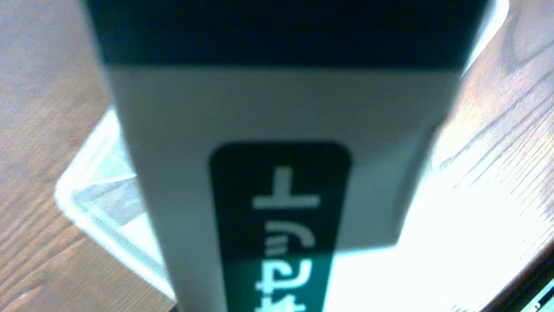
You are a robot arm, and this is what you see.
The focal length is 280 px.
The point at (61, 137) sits 301 millimeters from the camera.
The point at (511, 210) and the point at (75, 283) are 486 millimeters apart.
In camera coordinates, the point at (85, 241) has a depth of 308 millimeters.
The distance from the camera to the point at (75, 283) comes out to 311 millimeters.
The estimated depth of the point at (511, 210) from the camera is 301 millimeters.
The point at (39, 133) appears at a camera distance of 301 millimeters.
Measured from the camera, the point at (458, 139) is 298 millimeters away.
